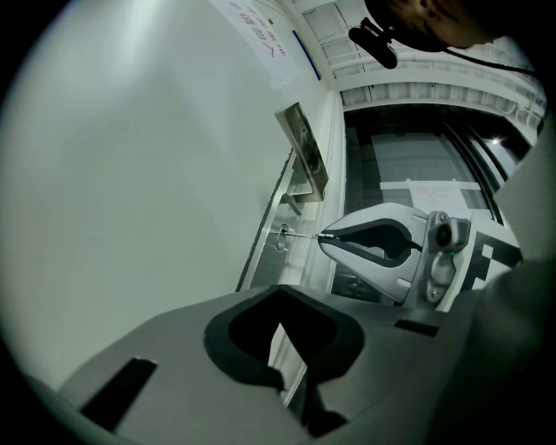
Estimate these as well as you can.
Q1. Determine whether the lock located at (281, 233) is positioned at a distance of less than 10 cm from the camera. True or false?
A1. False

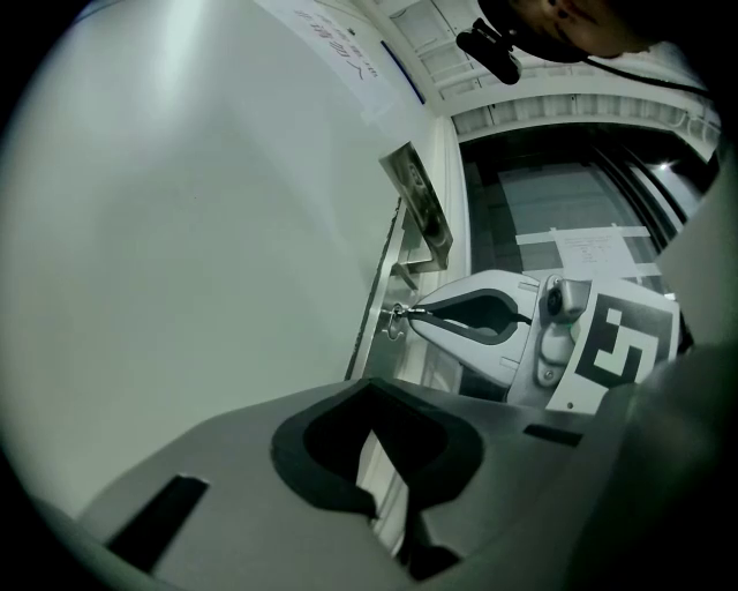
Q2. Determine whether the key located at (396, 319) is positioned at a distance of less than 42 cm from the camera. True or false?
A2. True

